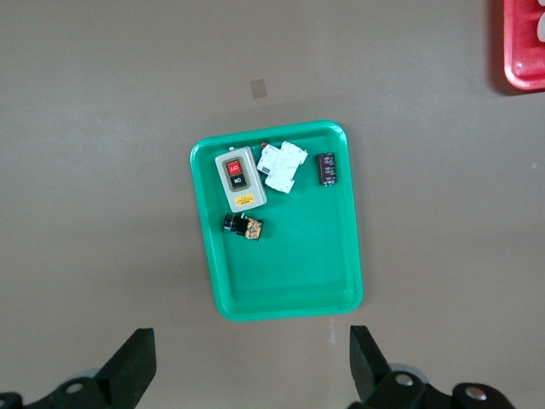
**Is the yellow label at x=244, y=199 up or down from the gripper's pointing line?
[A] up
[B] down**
[A] up

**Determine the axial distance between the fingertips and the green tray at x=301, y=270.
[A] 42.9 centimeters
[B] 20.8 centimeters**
[A] 42.9 centimeters

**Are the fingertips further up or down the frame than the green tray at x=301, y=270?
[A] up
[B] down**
[B] down

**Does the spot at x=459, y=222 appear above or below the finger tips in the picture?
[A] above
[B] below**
[A] above

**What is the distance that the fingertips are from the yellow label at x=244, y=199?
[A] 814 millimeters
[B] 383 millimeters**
[B] 383 millimeters

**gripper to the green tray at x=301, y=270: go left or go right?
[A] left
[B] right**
[B] right

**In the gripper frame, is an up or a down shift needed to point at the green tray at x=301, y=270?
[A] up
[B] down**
[B] down

